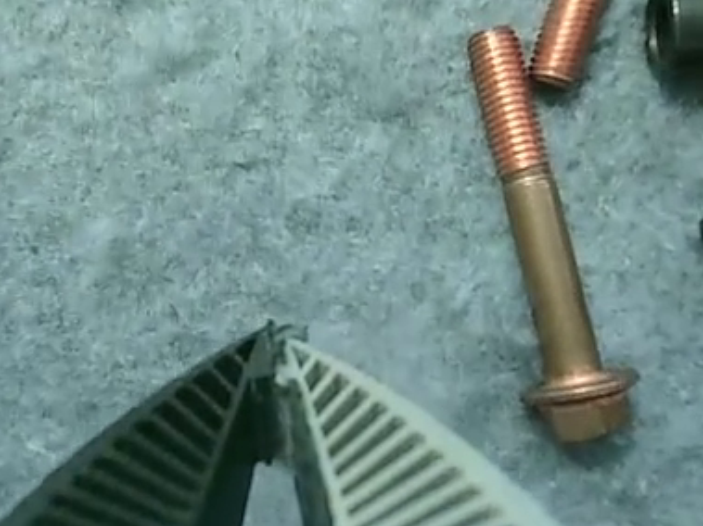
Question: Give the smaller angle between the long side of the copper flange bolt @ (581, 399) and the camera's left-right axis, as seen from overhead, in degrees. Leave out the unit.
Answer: 74

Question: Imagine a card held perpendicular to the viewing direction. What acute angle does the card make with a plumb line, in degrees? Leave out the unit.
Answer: 87

